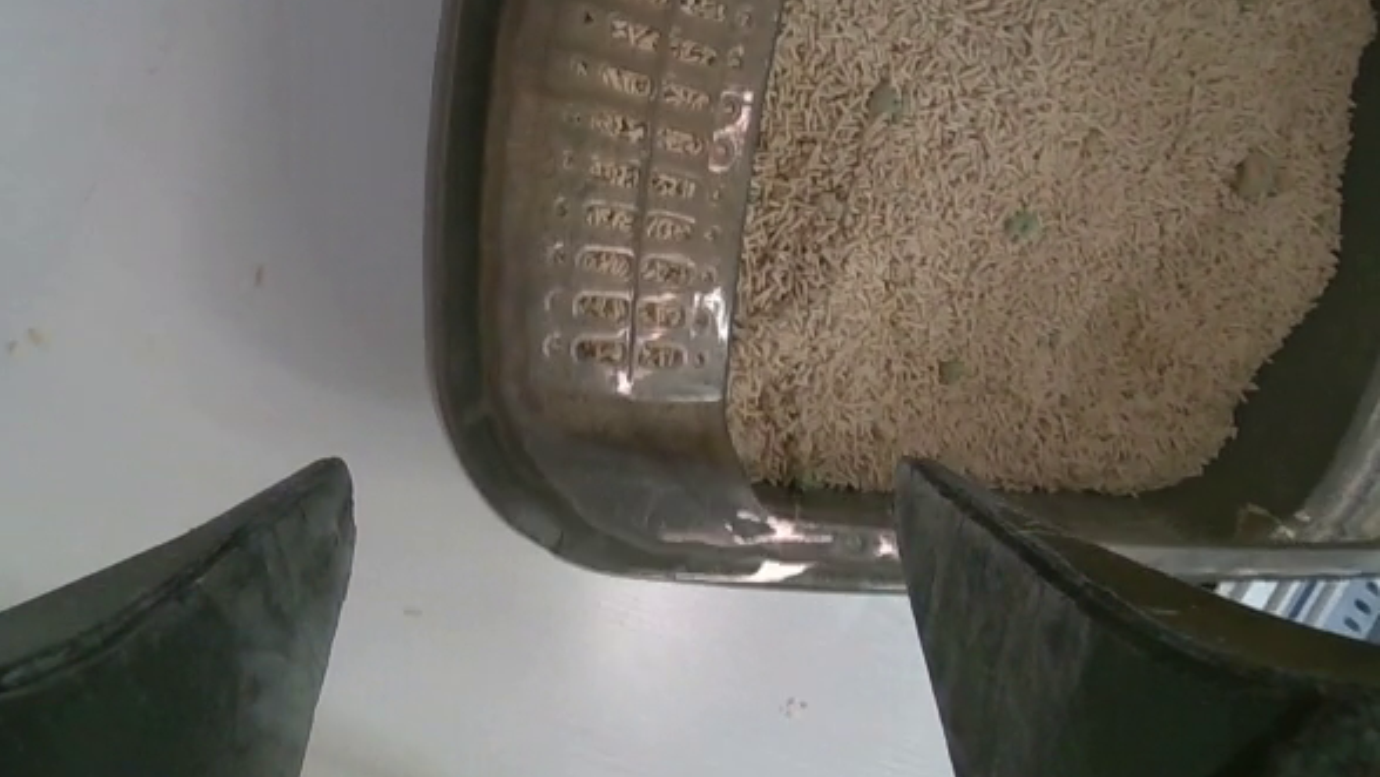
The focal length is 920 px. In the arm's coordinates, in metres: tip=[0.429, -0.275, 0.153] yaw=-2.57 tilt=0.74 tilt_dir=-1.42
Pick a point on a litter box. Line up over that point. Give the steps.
Litter box: pixel (599, 449)
Where the gripper would land: (529, 396)
Offset right in the picture ≈ 0.016 m
Offset up in the picture ≈ -0.014 m
Picture right, in the arm's axes = (cos(yaw), sin(yaw)) = (cos(-2.57), sin(-2.57)) = (-0.841, -0.541)
Picture up, in the arm's axes = (-sin(yaw), cos(yaw)) = (0.541, -0.841)
Move = offset right × picture right + offset up × picture up = 0.016 × (-0.841, -0.541) + (-0.014) × (0.541, -0.841) = (-0.021, 0.003) m
New position = tip + move = (0.429, -0.275) + (-0.021, 0.003) = (0.408, -0.272) m
Distance to move = √((-0.021)² + 0.003²) = 0.021 m
Already lined up (within 0.02 m)? 0.021 ≥ 0.02, so no
